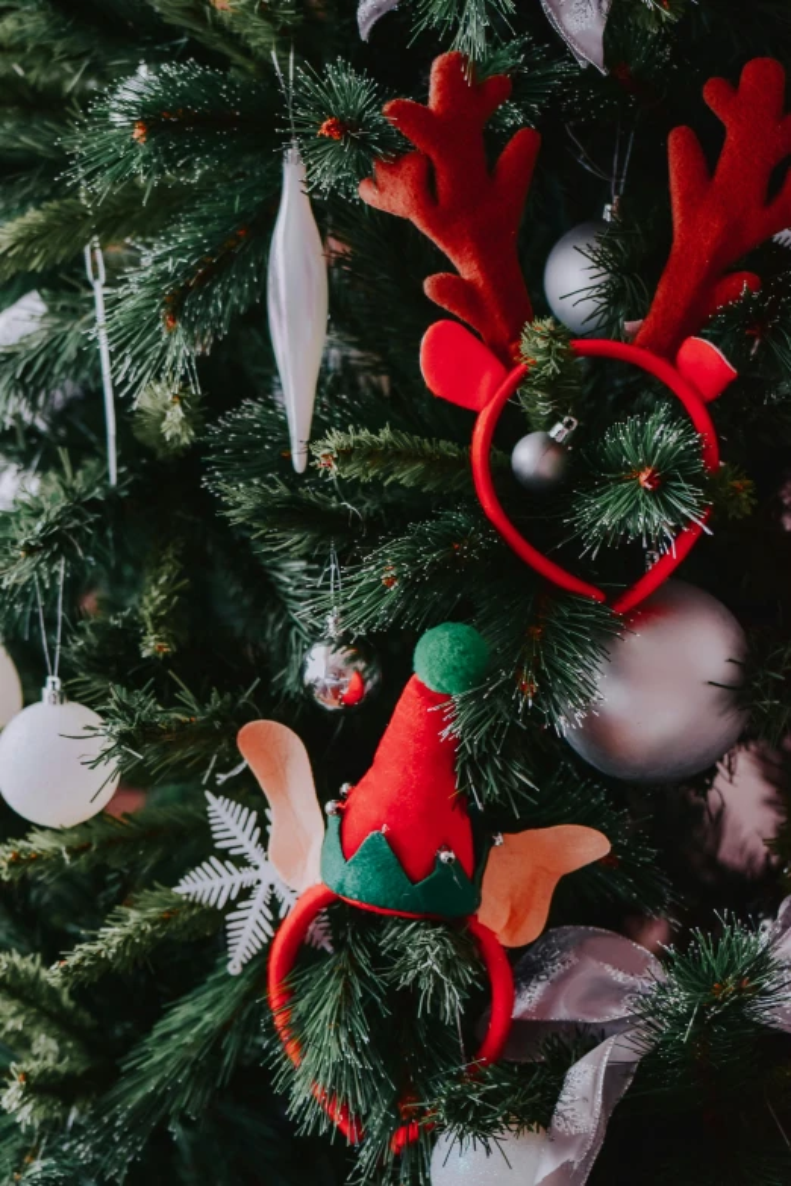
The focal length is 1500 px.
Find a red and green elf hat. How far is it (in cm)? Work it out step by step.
Pixel: (412, 795)
Edge pixels: (388, 911), (452, 623)
Size in the image = sqrt((452 - 388)^2 + (911 - 623)^2) = 295 px
Real size: about 15.0 cm
Distance = focal length * real size / size in the image = 1500 * 15.0 / 295 = 76.3 cm
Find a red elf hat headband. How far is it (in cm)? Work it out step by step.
Pixel: (408, 845)
Edge pixels: (417, 1136), (422, 641)
Size in the image = sqrt((422 - 417)^2 + (1136 - 641)^2) = 495 px
Real size: about 25.6 cm
Distance = focal length * real size / size in the image = 1500 * 25.6 / 495 = 77.6 cm
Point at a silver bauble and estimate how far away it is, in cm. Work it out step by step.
Pixel: (667, 689)
Edge pixels: (623, 777), (712, 597)
Size in the image = sqrt((712 - 623)^2 + (777 - 597)^2) = 201 px
Real size: about 10.6 cm
Distance = focal length * real size / size in the image = 1500 * 10.6 / 201 = 79.1 cm
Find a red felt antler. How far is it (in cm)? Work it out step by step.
Pixel: (462, 199)
Edge pixels: (435, 62), (508, 362)
Size in the image = sqrt((508 - 435)^2 + (362 - 62)^2) = 309 px
Real size: about 15.4 cm
Distance = focal length * real size / size in the image = 1500 * 15.4 / 309 = 74.8 cm
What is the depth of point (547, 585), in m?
0.766
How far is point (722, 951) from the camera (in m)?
0.734
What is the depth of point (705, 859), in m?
1.017
